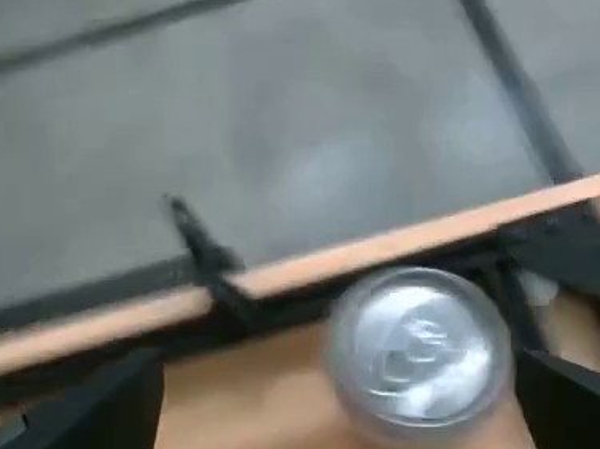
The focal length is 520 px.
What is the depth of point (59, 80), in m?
1.516
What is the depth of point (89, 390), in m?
0.081
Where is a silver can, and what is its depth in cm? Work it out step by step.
Pixel: (419, 368)
Edge pixels: (420, 268), (420, 448)
Size in pixels = 448 − 268 = 180 px
True size ≈ 6.2 cm
Distance from the camera = focal length × true size / size in pixels = 520 × 6.2 / 180 = 17.9 cm
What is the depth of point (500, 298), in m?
0.285
